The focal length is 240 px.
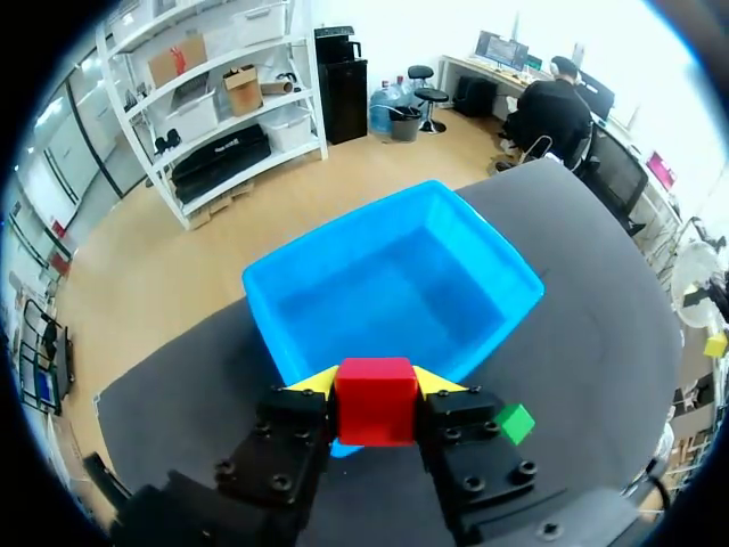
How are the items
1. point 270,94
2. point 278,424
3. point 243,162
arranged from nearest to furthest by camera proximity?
1. point 278,424
2. point 270,94
3. point 243,162

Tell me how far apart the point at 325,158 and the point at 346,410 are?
1751mm

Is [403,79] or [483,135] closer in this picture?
[403,79]

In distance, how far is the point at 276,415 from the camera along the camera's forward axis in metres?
0.067

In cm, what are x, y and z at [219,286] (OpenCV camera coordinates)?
(-80.1, 4.0, 104.6)

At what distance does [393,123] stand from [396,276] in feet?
5.828

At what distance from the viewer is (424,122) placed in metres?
1.813

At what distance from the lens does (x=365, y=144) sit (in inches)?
65.07

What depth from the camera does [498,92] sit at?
5.838ft

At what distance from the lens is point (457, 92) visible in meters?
1.876

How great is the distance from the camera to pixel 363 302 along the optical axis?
0.248m

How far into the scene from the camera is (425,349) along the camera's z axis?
22.5 centimetres

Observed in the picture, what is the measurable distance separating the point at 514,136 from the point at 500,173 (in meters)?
1.406

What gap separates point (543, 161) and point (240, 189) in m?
1.616

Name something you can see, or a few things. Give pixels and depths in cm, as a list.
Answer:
- red cube [376,401]: 8.4 cm

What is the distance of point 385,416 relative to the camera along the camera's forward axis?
0.083 metres

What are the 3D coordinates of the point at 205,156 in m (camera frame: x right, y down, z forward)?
(-1.094, -0.787, 1.108)

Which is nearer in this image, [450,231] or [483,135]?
[450,231]
